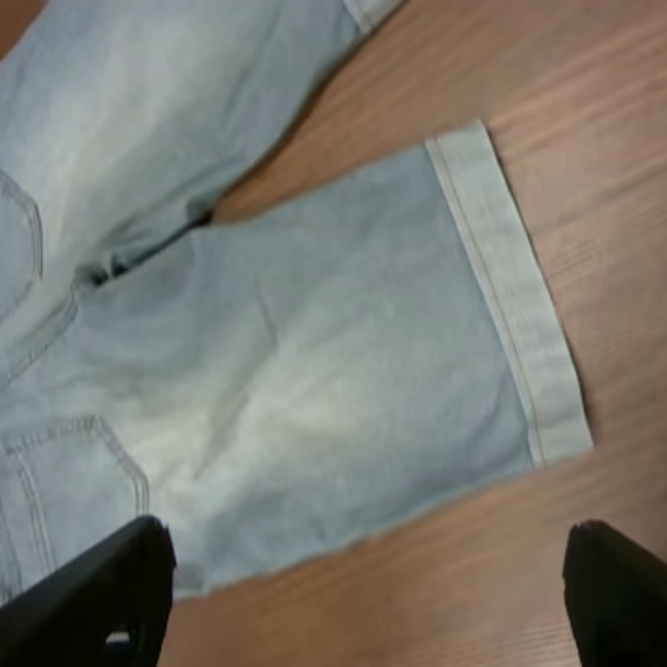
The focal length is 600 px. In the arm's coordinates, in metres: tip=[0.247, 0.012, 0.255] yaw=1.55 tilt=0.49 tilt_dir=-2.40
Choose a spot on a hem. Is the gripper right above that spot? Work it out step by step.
Hem: at (493, 234)
Spot straight below the gripper: (532, 359)
Gap right in the picture ≈ -0.023 m
Gap up in the picture ≈ 0.072 m
Picture right, in the arm's axes = (cos(yaw), sin(yaw)) = (cos(1.55), sin(1.55)) = (0.021, 1.000)
Picture up, in the arm's axes = (-sin(yaw), cos(yaw)) = (-1.000, 0.021)
Move = gap right × picture right + gap up × picture up = -0.023 × (0.021, 1.000) + 0.072 × (-1.000, 0.021) = (-0.072, -0.021) m
New position = tip + move = (0.247, 0.012) + (-0.072, -0.021) = (0.175, -0.009) m
Distance to move = √((-0.072)² + (-0.021)²) = 0.075 m
Lined up (within 0.02 m)? 0.075 ≥ 0.02, so no
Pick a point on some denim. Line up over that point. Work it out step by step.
Denim: at (267, 378)
Spot straight below the gripper: (532, 359)
Gap right in the picture ≈ -0.175 m
Gap up in the picture ≈ -0.023 m
Picture right, in the arm's axes = (cos(yaw), sin(yaw)) = (cos(1.55), sin(1.55)) = (0.021, 1.000)
Picture up, in the arm's axes = (-sin(yaw), cos(yaw)) = (-1.000, 0.021)
Move = gap right × picture right + gap up × picture up = -0.175 × (0.021, 1.000) + (-0.023) × (-1.000, 0.021) = (0.019, -0.175) m
New position = tip + move = (0.247, 0.012) + (0.019, -0.175) = (0.266, -0.163) m
Distance to move = √(0.019² + (-0.175)²) = 0.176 m
Lined up before moving (within 0.02 m)? 0.176 ≥ 0.02, so no
